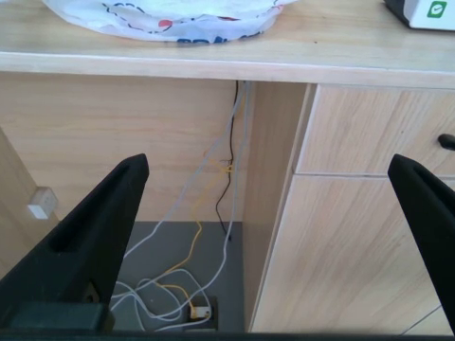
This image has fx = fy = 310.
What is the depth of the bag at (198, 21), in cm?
30.9
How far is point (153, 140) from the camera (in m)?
0.95
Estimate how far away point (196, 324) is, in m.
1.02
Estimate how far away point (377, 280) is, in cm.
61.7
